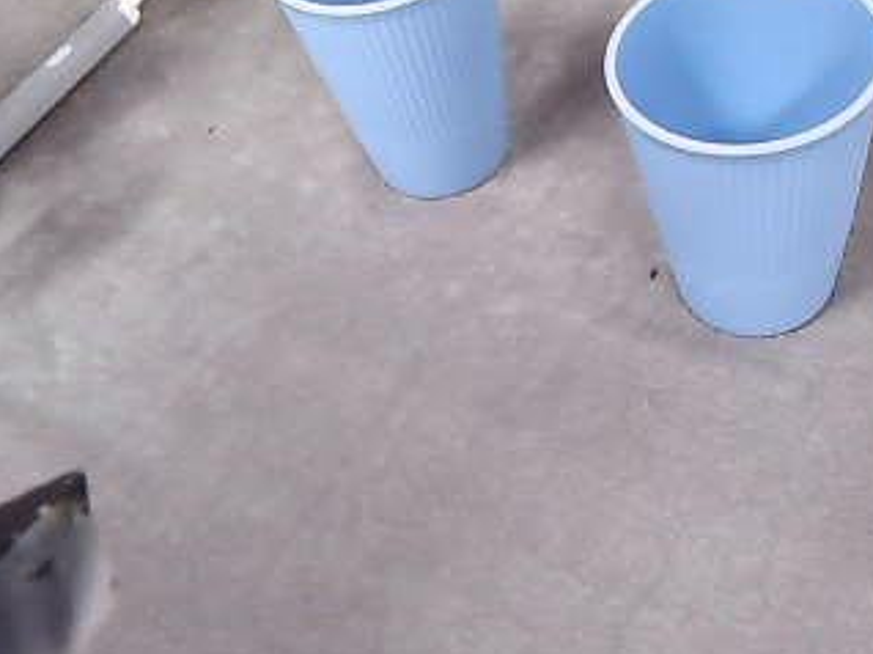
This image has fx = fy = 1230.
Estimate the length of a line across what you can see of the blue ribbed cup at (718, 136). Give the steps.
Physical span: about 7.2 cm
Opposite edges: (621, 113), (861, 171)
Span in pixels = sqrt((861 - 621)^2 + (171 - 113)^2) = 247 px
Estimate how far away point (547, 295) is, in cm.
45.2
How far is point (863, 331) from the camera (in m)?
0.419
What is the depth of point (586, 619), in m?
0.372
